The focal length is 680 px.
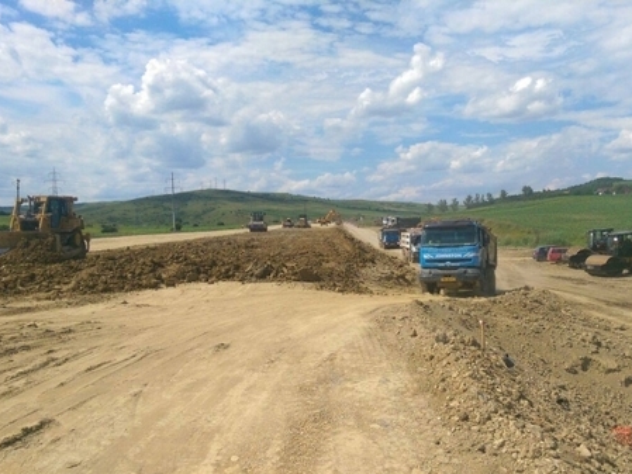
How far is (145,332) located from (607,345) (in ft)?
29.2

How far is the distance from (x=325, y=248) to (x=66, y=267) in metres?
18.3

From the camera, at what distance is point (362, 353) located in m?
10.3

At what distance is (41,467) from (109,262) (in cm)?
2078

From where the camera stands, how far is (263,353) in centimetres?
1072

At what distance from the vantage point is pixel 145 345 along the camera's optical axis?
11753 millimetres

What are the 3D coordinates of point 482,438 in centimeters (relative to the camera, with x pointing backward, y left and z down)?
(-669, -165, 200)

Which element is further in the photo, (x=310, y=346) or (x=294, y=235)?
(x=294, y=235)

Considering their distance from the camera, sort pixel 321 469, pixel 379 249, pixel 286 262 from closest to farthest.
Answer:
1. pixel 321 469
2. pixel 286 262
3. pixel 379 249

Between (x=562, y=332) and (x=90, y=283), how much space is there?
13.6 m

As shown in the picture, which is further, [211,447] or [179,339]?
[179,339]

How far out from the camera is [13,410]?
822 centimetres

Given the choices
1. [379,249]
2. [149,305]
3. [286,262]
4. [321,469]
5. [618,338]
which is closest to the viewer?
[321,469]

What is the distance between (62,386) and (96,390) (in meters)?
0.59

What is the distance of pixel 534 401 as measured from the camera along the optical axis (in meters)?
8.34

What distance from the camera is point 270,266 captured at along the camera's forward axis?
941 inches

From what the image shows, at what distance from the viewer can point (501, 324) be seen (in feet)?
46.1

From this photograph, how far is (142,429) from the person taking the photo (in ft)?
24.2

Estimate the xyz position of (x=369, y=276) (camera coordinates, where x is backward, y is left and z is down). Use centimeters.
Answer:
(-2650, -209, 154)

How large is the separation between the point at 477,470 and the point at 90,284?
16.5 m

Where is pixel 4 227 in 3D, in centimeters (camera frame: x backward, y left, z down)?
(-6442, 2848, -90)

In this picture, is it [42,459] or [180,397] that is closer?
[42,459]

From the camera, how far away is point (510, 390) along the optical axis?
327 inches
